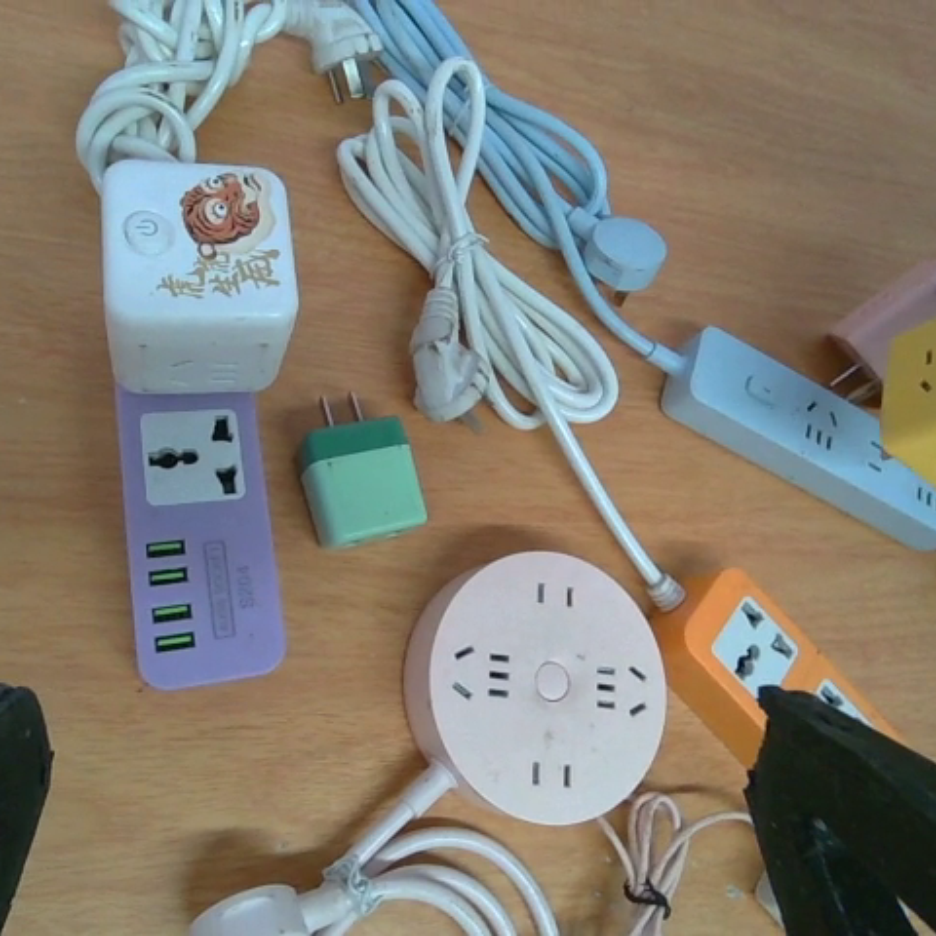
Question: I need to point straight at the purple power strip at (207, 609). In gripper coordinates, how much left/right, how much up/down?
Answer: The alignment correction needed for the purple power strip at (207, 609) in the gripper frame is 64 mm to the left and 84 mm down.

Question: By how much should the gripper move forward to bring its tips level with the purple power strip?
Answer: The fingertips would come level with the purple power strip after a forward move of 136 mm.

